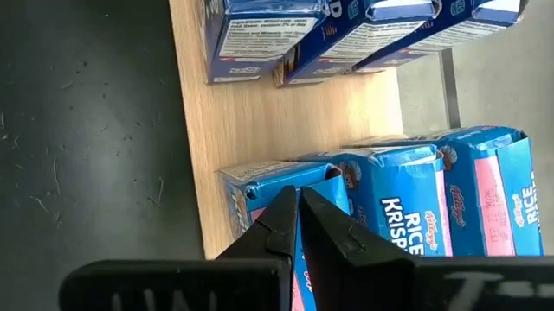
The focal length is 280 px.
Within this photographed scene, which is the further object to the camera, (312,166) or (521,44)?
(521,44)

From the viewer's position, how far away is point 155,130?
0.243 meters

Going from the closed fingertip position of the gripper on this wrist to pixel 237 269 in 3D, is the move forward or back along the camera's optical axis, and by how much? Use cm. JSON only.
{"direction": "back", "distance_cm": 7.4}

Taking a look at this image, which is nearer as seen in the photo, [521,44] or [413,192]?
[413,192]

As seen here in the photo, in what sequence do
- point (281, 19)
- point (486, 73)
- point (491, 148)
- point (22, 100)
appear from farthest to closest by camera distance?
point (486, 73) > point (22, 100) > point (491, 148) > point (281, 19)

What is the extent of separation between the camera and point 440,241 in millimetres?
124

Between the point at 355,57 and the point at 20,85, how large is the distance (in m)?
0.247

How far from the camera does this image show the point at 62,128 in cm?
22.2

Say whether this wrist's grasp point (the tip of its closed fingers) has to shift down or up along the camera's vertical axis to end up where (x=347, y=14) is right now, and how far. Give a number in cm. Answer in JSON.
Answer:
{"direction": "up", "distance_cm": 8.1}

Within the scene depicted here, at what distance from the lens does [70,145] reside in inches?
8.82

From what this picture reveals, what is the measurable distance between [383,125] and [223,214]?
0.541 feet

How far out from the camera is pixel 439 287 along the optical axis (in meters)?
0.036

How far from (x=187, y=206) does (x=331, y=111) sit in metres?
0.152

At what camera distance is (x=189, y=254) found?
252mm

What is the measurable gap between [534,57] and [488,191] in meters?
2.063

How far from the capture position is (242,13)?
10.2 cm

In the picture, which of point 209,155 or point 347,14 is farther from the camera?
point 209,155

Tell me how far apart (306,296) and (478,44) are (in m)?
1.809

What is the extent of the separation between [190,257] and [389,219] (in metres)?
0.194

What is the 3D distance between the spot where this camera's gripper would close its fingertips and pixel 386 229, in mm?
40

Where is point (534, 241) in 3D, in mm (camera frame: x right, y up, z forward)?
(130, -44, 140)

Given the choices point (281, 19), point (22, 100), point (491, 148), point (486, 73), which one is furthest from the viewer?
point (486, 73)

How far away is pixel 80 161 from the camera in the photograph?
0.226 meters

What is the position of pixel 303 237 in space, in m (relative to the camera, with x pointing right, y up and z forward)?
(0.009, -0.028, 0.096)

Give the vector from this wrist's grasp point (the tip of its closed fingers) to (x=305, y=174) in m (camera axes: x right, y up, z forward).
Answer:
(0.001, 0.010, 0.002)

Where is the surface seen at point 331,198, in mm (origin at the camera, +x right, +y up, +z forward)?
(22, -18, 111)

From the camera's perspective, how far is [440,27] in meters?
0.153
